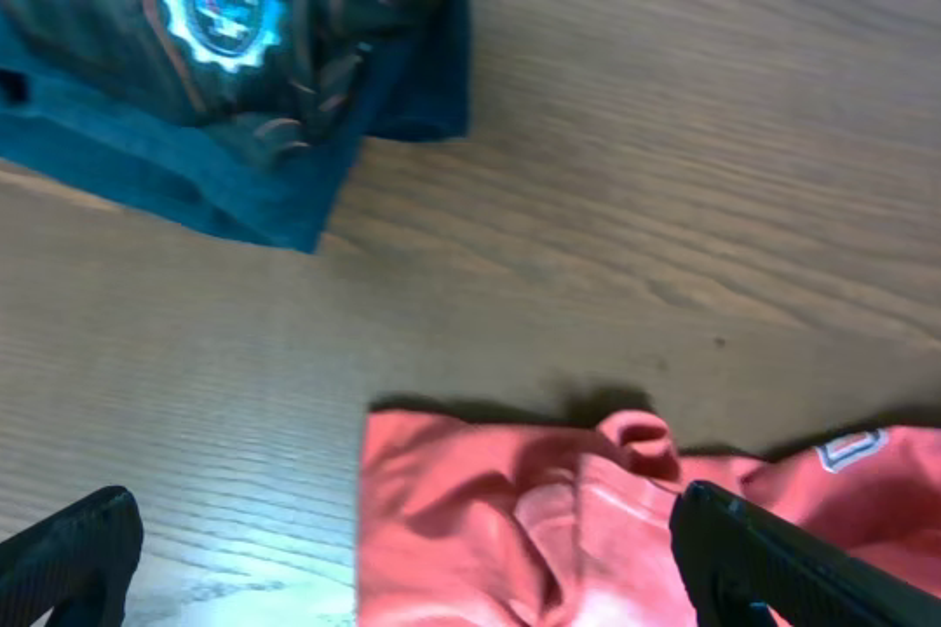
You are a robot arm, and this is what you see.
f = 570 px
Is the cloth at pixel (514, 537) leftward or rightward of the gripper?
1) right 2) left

1)

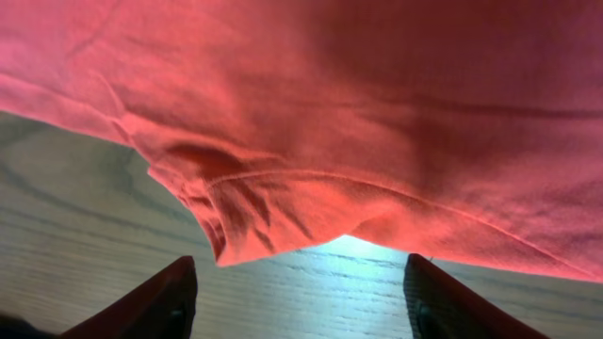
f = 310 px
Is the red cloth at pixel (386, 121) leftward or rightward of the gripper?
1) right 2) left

1)

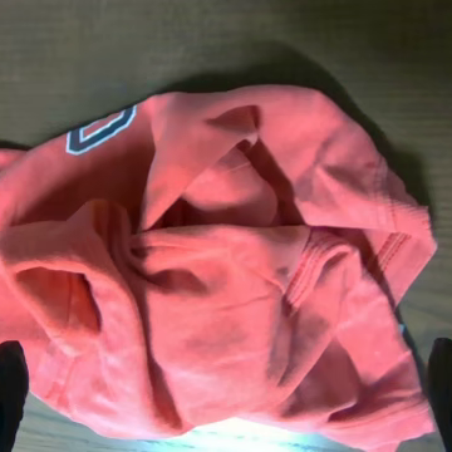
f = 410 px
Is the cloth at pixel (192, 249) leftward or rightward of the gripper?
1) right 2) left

2)

